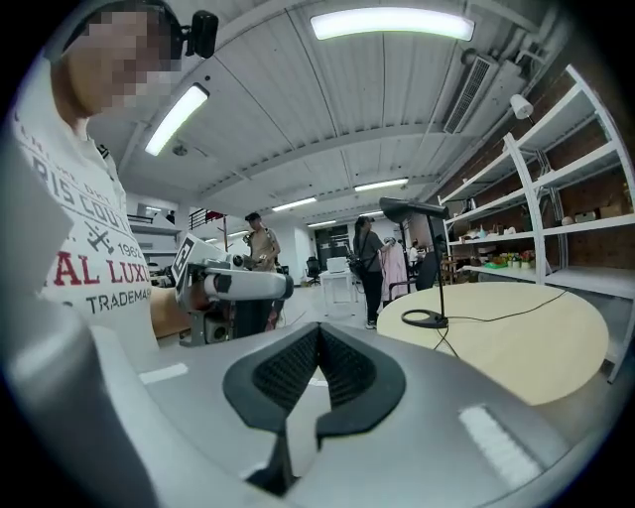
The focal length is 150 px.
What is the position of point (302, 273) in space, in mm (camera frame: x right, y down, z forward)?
(-663, 828, 5422)

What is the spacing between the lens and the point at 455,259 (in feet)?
7.375

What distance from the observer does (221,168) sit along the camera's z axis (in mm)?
2267

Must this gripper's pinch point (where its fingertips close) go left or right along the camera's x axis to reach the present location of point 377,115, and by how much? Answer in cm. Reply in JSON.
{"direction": "right", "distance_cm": 79.7}

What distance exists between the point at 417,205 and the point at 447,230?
115.79 inches

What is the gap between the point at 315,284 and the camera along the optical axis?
562.0 cm

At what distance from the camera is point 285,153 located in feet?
7.345

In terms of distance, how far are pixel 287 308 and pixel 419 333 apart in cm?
317.0

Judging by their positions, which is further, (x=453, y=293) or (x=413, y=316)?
(x=453, y=293)

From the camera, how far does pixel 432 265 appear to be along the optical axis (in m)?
1.222

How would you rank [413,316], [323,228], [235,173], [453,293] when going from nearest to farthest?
[413,316], [453,293], [235,173], [323,228]

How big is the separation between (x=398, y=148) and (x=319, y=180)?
1.829m

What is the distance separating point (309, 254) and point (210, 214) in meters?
4.813

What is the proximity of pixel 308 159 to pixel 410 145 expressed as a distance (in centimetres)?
192.4

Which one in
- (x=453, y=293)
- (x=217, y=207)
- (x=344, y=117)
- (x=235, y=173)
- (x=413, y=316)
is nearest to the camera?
(x=413, y=316)

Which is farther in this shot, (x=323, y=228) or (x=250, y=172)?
(x=323, y=228)

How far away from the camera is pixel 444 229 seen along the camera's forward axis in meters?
2.907

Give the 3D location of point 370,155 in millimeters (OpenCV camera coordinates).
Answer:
(974, -1851, 2529)

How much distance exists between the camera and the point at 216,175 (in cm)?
242.1

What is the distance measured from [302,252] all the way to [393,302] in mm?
4801

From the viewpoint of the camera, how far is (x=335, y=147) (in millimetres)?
2003

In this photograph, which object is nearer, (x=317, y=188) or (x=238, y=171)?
(x=238, y=171)

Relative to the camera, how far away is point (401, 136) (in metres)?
1.737

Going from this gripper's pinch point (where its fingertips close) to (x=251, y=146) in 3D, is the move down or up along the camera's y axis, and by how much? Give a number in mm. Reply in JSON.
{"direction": "up", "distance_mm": 1687}

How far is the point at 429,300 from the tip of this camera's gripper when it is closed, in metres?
0.915

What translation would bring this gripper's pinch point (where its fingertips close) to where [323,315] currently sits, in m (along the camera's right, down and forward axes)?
(0.076, 1.130, 2.519)

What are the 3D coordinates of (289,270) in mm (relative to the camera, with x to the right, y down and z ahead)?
(-1150, 727, 5460)
